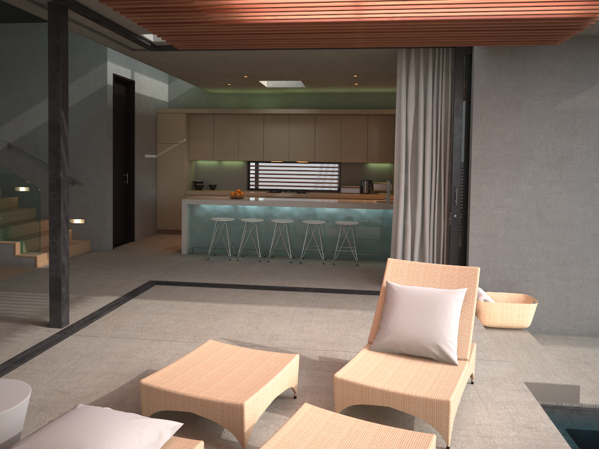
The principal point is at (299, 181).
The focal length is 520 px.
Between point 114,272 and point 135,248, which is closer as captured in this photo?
point 114,272

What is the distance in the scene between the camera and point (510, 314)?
210 inches

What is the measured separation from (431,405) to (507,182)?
3461mm

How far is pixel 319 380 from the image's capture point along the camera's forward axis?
3736 mm

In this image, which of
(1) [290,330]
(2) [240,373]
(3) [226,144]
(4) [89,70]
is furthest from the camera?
(3) [226,144]

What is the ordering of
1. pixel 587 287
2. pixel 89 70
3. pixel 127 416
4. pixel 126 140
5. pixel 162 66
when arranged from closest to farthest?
pixel 127 416 → pixel 587 287 → pixel 162 66 → pixel 89 70 → pixel 126 140

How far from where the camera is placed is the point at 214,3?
3.96 meters

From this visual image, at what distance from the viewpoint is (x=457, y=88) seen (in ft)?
19.5

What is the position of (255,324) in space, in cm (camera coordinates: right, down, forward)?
(-43, 138, 499)

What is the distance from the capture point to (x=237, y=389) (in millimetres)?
2960

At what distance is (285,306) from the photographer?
561 centimetres

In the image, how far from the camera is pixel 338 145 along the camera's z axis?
10.3 meters

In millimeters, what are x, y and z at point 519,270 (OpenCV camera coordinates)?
(2440, 996, 5728)

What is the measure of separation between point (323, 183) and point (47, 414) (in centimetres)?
815

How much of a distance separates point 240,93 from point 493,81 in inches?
246

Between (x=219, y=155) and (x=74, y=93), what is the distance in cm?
307

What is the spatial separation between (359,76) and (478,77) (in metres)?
3.03

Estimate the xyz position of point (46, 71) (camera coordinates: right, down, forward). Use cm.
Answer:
(-422, -183, 863)

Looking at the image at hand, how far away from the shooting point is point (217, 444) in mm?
2884

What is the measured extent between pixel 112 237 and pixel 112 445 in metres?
7.08

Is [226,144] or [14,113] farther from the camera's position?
[226,144]

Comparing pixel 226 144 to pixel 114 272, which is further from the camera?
pixel 226 144

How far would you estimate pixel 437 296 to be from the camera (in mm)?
3640
